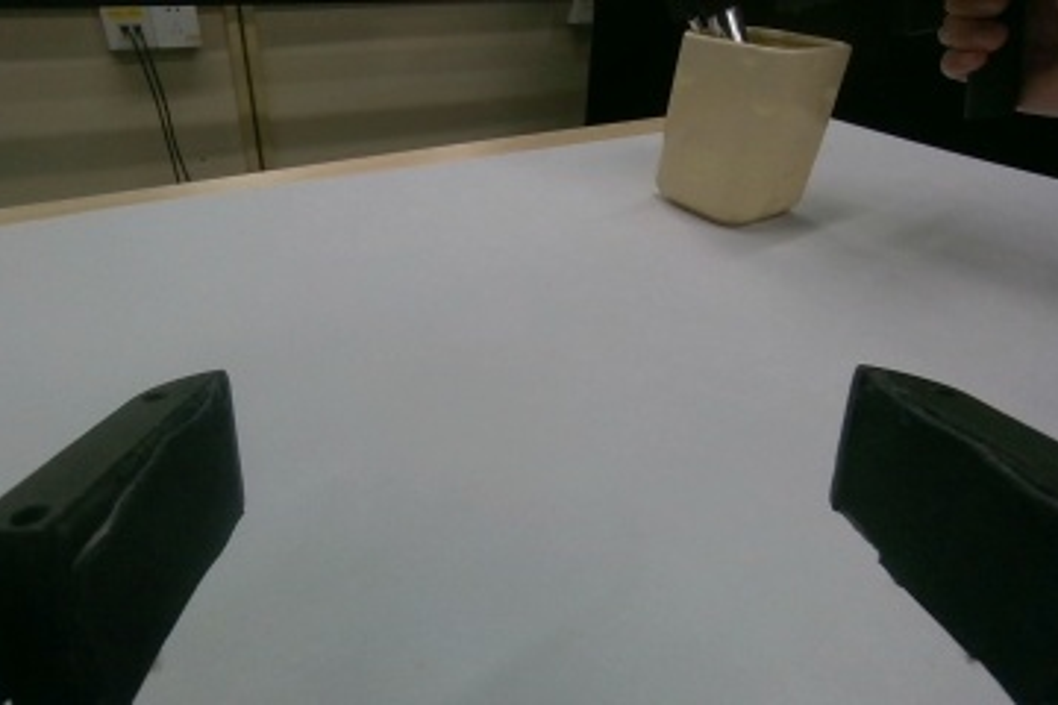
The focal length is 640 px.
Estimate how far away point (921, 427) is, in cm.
7.6
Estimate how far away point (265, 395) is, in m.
0.260
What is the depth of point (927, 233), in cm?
42.6
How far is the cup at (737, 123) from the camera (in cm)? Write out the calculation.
Actual size ≈ 9.7 cm
Endpoints: (667, 110), (820, 140)
Size in the image = √((820 − 667)² + (140 − 110)²) = 156 px
Distance = focal length × actual size / size in the image = 640 × 9.7 / 156 = 39.8 cm
